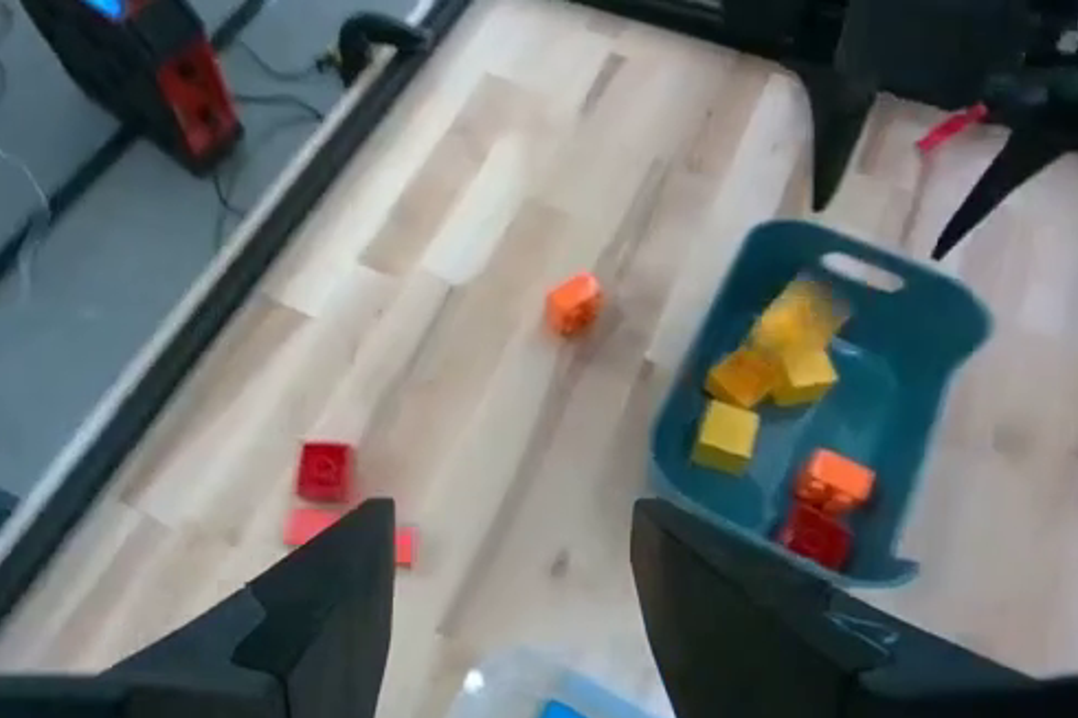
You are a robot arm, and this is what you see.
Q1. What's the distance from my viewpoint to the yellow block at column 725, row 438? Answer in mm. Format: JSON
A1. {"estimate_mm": 420}

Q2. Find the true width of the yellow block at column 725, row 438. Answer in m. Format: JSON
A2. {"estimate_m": 0.031}

